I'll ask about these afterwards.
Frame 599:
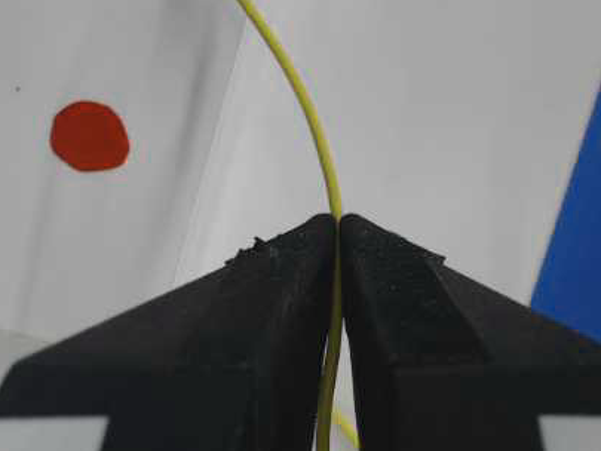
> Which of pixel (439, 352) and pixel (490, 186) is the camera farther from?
Pixel (490, 186).
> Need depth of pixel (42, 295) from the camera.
21.4 centimetres.
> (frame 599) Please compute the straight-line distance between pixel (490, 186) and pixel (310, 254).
11.6 centimetres.
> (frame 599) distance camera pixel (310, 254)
13.1 centimetres.
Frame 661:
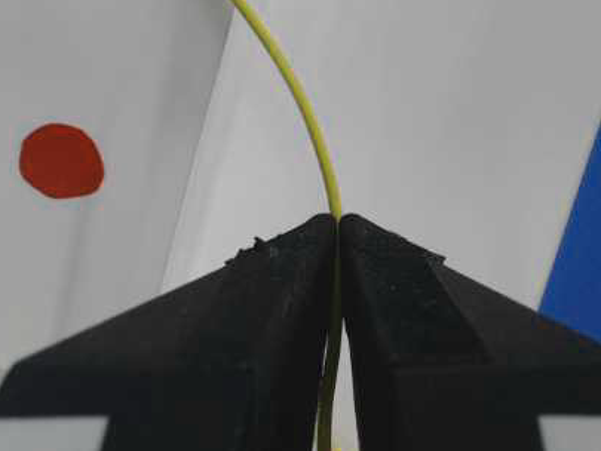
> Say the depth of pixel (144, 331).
8.8 centimetres.
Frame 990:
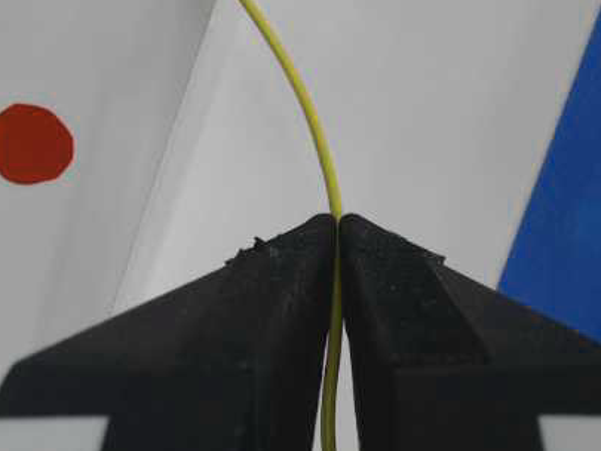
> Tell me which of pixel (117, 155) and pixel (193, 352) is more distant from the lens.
Pixel (117, 155).
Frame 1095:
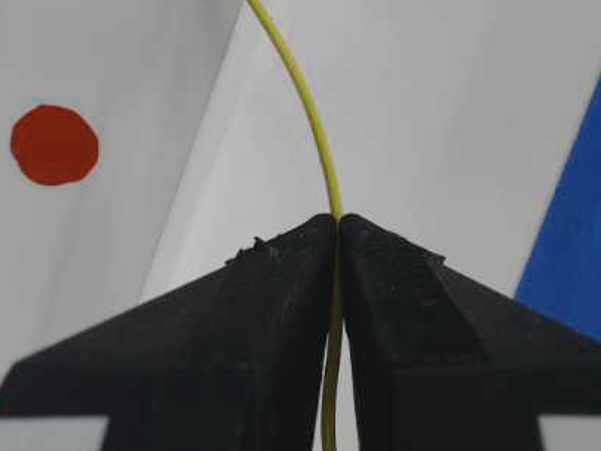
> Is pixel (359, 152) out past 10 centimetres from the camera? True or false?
True.
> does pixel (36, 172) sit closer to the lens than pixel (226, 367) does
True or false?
False.
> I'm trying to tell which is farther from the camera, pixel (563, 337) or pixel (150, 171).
Pixel (150, 171).
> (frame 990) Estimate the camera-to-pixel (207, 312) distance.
9.5 centimetres.
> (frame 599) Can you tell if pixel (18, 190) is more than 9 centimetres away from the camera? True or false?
True.
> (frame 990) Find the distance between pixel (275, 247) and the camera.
13.0 centimetres.
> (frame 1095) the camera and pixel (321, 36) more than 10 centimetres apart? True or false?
True.
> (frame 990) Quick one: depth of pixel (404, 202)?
22.2 centimetres.
